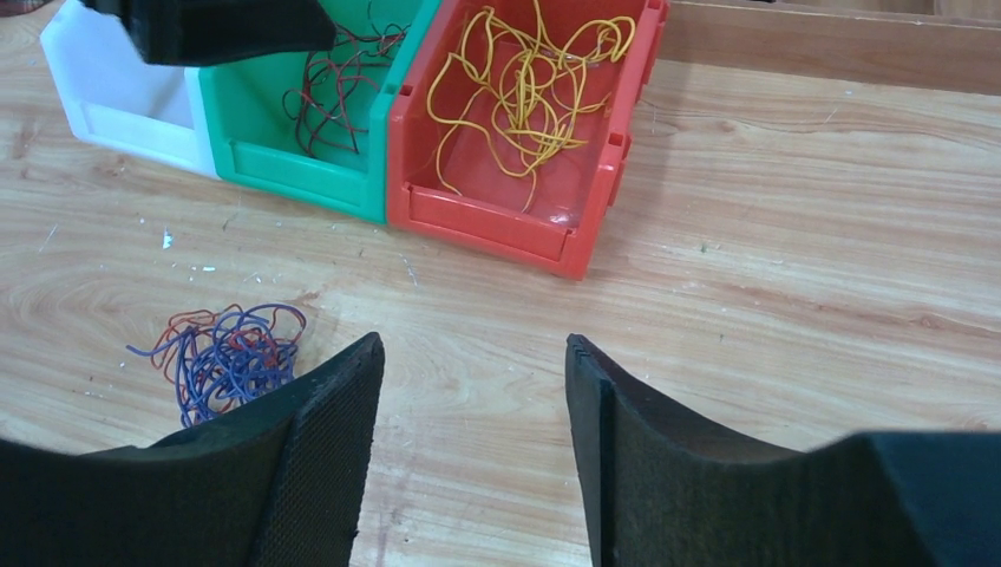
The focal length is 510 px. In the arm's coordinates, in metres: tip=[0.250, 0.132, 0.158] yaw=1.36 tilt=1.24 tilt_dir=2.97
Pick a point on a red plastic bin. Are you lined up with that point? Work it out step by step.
Red plastic bin: pixel (543, 236)
Going straight down, the gripper lands at: (513, 409)
Gap right in the image ≈ 0.019 m
Gap up in the image ≈ 0.086 m
Image right, in the arm's axes = (cos(yaw), sin(yaw)) = (cos(1.36), sin(1.36)) = (0.209, 0.978)
Image up, in the arm's axes = (-sin(yaw), cos(yaw)) = (-0.978, 0.209)
Move = gap right · image right + gap up · image up = 0.019 · (0.209, 0.978) + 0.086 · (-0.978, 0.209) = (-0.080, 0.037) m
New position = tip + move = (0.250, 0.132) + (-0.080, 0.037) = (0.170, 0.169) m
Distance to move = √((-0.080)² + 0.037²) = 0.088 m
Lined up (within 0.02 m)? 0.088 ≥ 0.02, so no
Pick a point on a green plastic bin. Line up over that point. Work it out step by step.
Green plastic bin: pixel (335, 180)
Going straight down, the gripper lands at: (513, 409)
Gap right in the image ≈ -0.101 m
Gap up in the image ≈ 0.127 m
Image right, in the arm's axes = (cos(yaw), sin(yaw)) = (cos(1.36), sin(1.36)) = (0.209, 0.978)
Image up, in the arm's axes = (-sin(yaw), cos(yaw)) = (-0.978, 0.209)
Move = gap right · image right + gap up · image up = -0.101 · (0.209, 0.978) + 0.127 · (-0.978, 0.209) = (-0.145, -0.072) m
New position = tip + move = (0.250, 0.132) + (-0.145, -0.072) = (0.105, 0.060) m
Distance to move = √((-0.145)² + (-0.072)²) = 0.162 m
Lined up to begin with (within 0.02 m)? 0.162 ≥ 0.02, so no
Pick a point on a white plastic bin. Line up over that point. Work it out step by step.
White plastic bin: pixel (105, 93)
Going straight down, the gripper lands at: (513, 409)
Gap right in the image ≈ -0.281 m
Gap up in the image ≈ 0.211 m
Image right, in the arm's axes = (cos(yaw), sin(yaw)) = (cos(1.36), sin(1.36)) = (0.209, 0.978)
Image up, in the arm's axes = (-sin(yaw), cos(yaw)) = (-0.978, 0.209)
Move = gap right · image right + gap up · image up = -0.281 · (0.209, 0.978) + 0.211 · (-0.978, 0.209) = (-0.265, -0.231) m
New position = tip + move = (0.250, 0.132) + (-0.265, -0.231) = (-0.015, -0.099) m
Distance to move = √((-0.265)² + (-0.231)²) = 0.352 m
Lined up to begin with (within 0.02 m)? 0.352 ≥ 0.02, so no
